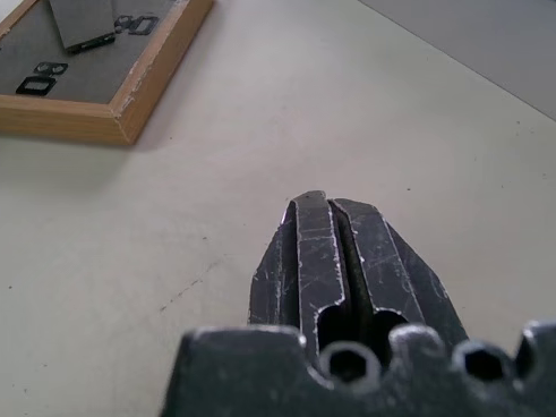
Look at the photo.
Operator: Which one's nearer, the point at 161,102 or the point at 297,274?
Robot: The point at 297,274
Operator: Which one's nearer, the point at 53,150 or the point at 345,299?
Robot: The point at 345,299
Operator: Which one's nearer, the point at 20,67 or the point at 35,401?
Robot: The point at 35,401
Operator: Depth of the point at 142,328 from the viewer? (Unit: centimetres) Write numbers in words.
Robot: Fifteen centimetres
Operator: Compute the norm of the vector from the point at 53,150 to the point at 345,299. (Unit: centimetres) Write numbers in words.
Robot: Twenty centimetres
